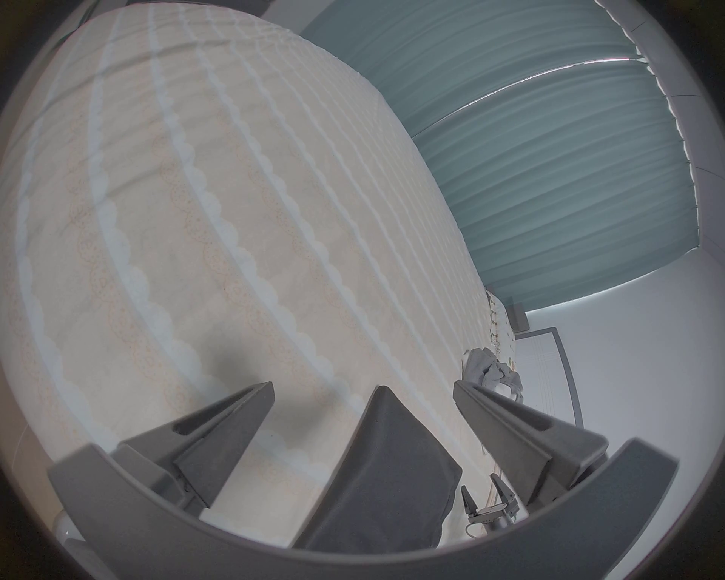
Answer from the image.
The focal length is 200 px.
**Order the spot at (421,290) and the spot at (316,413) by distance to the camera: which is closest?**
The spot at (316,413) is the nearer one.

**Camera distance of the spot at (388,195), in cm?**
Roughly 38.5 centimeters from the viewpoint.

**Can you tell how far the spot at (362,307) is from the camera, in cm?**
Depth: 23.0 centimeters.

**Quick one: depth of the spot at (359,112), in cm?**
Roughly 43.9 centimeters.

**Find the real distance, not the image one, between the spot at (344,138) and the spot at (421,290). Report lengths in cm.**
It's about 33.0 centimeters.

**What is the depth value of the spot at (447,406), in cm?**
About 34.0 centimeters.

